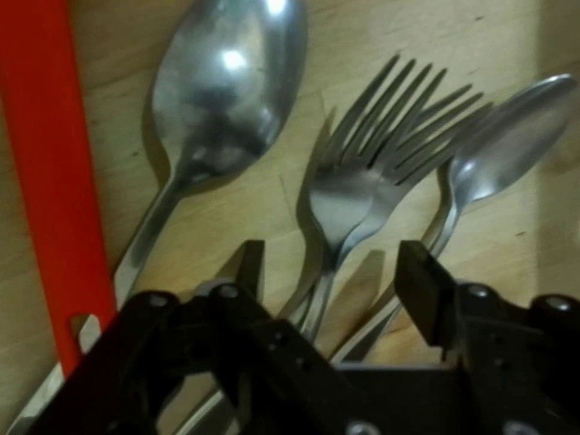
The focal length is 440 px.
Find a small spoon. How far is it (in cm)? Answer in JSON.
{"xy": [518, 138], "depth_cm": 15.9}
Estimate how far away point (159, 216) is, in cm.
14.2
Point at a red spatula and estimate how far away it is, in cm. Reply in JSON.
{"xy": [45, 150], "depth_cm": 12.1}
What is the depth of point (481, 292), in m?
0.12
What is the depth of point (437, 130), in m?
0.17
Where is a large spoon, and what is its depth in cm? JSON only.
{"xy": [227, 91], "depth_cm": 12.9}
